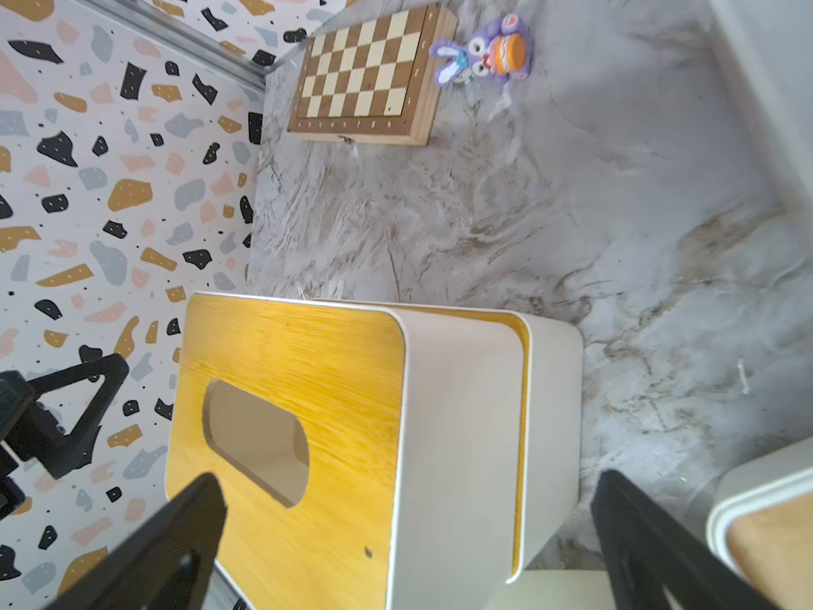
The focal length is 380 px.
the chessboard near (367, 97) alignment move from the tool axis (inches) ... 2.0 left / 2.6 up
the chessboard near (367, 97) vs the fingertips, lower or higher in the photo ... higher
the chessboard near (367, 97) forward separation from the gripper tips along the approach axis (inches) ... 15.3
